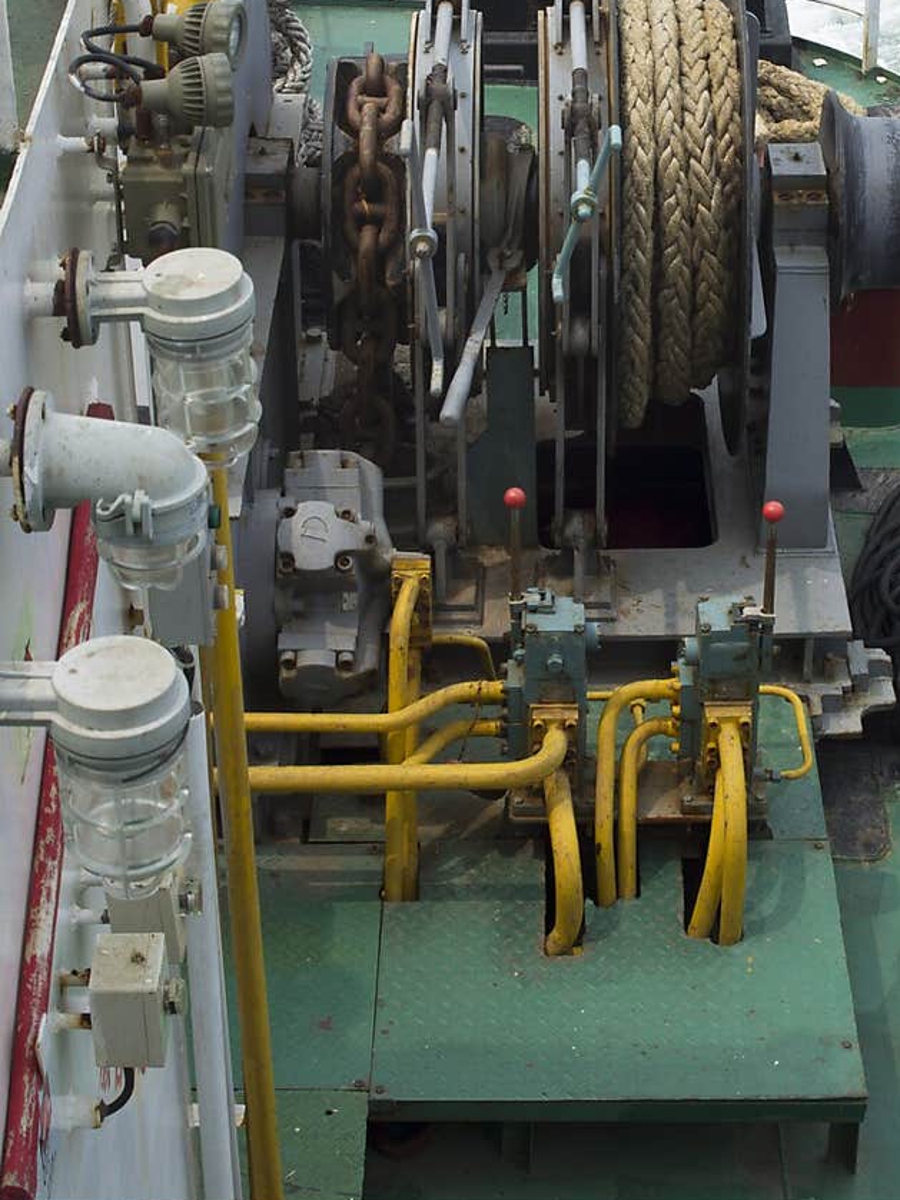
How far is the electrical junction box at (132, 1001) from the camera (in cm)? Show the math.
Endpoints: (127, 933), (127, 1069)
Real size ≈ 11.6 cm
Size in pixels = 1069 - 933 = 136 px
Focal length ≈ 2430 px
Depth = focal length × real size / size in pixels = 2430 × 11.6 / 136 = 207.3 cm
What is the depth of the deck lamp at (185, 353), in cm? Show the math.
Endpoints: (215, 248), (215, 467)
Real size ≈ 19.9 cm
Size in pixels = 467 - 248 = 219 px
Depth = focal length × real size / size in pixels = 2430 × 19.9 / 219 = 220.8 cm
